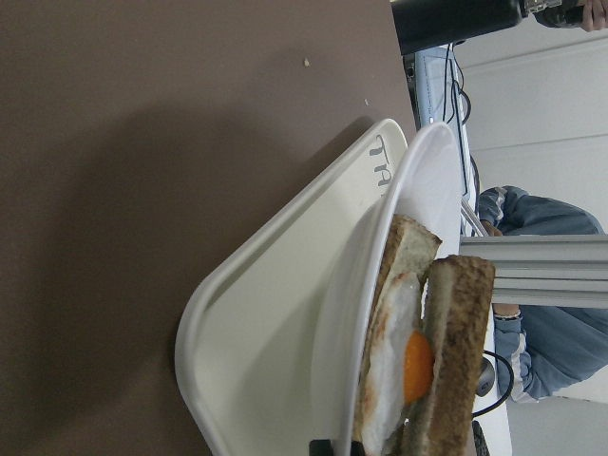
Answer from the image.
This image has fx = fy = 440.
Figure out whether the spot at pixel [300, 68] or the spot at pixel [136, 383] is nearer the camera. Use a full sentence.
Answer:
Between the spot at pixel [136, 383] and the spot at pixel [300, 68], the one closer to the camera is the spot at pixel [136, 383].
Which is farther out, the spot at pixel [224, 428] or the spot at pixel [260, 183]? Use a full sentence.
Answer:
Of the pair the spot at pixel [224, 428] and the spot at pixel [260, 183], the one farther out is the spot at pixel [260, 183].
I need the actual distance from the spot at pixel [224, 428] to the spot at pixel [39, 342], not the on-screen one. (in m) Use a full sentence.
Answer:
The distance from the spot at pixel [224, 428] to the spot at pixel [39, 342] is 0.093 metres.
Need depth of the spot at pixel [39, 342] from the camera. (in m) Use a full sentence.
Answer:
By my estimate, the spot at pixel [39, 342] is 0.127 metres from the camera.
